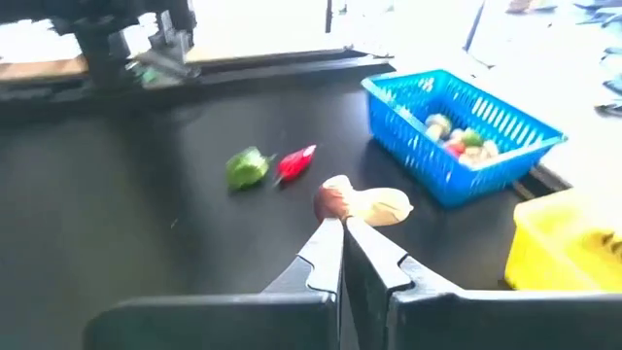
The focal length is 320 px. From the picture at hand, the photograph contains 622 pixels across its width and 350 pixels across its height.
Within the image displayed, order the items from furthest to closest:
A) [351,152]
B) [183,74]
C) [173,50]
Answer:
[173,50]
[183,74]
[351,152]

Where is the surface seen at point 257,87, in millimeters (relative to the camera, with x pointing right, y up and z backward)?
(-82, 122, -434)

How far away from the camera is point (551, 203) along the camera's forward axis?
21.1cm

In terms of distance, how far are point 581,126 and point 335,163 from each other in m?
2.440

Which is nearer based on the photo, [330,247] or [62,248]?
[330,247]

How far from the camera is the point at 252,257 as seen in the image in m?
0.235

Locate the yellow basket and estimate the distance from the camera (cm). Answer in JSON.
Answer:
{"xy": [569, 244], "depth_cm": 23.7}

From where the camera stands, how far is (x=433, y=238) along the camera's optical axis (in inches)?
9.96

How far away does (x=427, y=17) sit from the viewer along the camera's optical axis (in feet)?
10.788

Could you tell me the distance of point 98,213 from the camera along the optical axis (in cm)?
26.1

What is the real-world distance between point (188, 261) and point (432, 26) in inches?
147.29

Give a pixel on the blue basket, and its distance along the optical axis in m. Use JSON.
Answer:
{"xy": [418, 160], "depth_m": 0.287}

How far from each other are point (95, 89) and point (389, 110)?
340 mm

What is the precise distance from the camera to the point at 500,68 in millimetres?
2721

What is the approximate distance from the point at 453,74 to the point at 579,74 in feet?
10.559

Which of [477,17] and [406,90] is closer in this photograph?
[406,90]

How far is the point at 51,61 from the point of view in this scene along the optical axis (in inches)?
17.83

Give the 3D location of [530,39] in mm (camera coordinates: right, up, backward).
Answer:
(2271, 1469, -3358)

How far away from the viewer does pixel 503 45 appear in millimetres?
3162
